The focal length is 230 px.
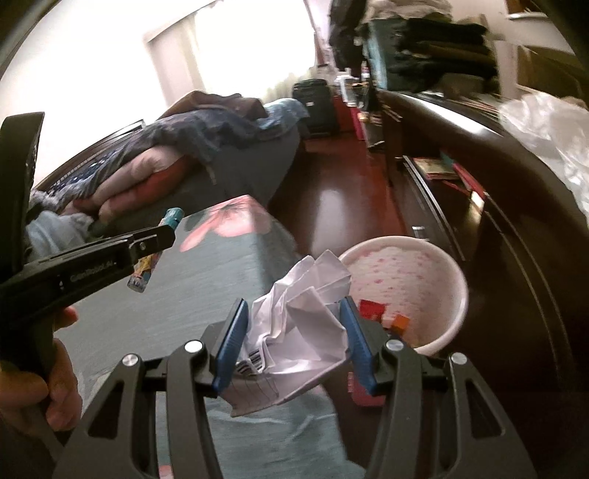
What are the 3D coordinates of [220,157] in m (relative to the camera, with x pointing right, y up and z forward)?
(-0.257, 0.299, 0.704)

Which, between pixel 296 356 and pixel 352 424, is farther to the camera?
pixel 352 424

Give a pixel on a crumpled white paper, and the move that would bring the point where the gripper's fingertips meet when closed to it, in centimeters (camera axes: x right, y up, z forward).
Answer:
(298, 313), offset (0.1, 0.1, -1.7)

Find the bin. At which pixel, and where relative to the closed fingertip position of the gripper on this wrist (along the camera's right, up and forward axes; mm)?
(434, 265), offset (242, 0, 212)

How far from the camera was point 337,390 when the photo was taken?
0.564m

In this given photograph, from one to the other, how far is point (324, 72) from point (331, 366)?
3.156 metres

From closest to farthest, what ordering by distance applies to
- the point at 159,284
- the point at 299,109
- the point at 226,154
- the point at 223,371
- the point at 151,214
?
the point at 223,371 < the point at 159,284 < the point at 151,214 < the point at 226,154 < the point at 299,109

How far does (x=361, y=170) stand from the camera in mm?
1669

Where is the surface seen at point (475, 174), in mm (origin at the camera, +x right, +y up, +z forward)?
(297, 116, 271)

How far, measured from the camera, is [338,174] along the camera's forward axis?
1.705 meters

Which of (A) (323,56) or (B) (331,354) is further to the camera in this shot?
(A) (323,56)

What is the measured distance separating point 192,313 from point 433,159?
2.951ft

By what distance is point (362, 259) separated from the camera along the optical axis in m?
0.395

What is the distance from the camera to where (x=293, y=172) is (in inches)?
75.89

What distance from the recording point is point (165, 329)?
9.13 inches

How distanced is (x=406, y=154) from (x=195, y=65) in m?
3.295

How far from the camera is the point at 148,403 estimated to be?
0.051m

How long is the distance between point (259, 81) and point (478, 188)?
120.20 inches

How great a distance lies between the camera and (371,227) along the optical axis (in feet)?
3.758
